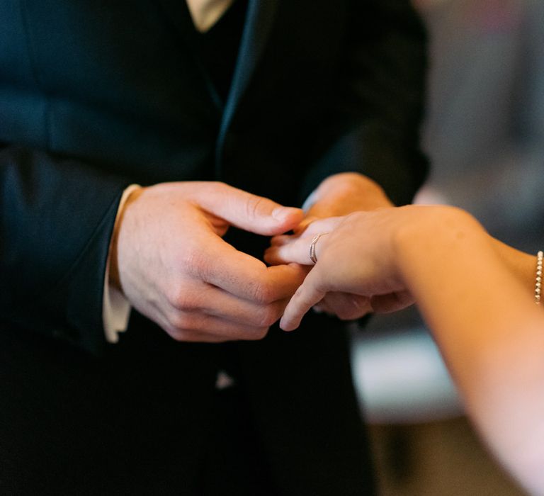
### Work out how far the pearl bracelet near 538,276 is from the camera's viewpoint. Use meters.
Roughly 0.501 m

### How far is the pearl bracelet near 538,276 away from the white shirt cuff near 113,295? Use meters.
Roughly 0.296 m

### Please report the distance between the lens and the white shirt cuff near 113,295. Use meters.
Roughly 0.626 m

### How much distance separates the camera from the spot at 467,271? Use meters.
Roughly 0.437 m

